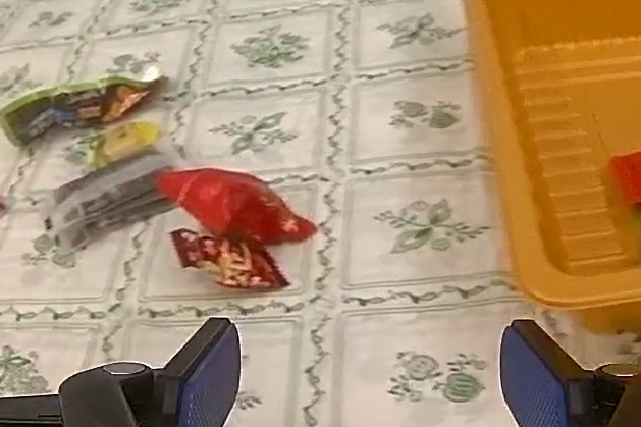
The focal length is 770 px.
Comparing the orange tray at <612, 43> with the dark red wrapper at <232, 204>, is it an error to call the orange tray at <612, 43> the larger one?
no
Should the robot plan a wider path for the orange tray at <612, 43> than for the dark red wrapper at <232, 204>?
yes
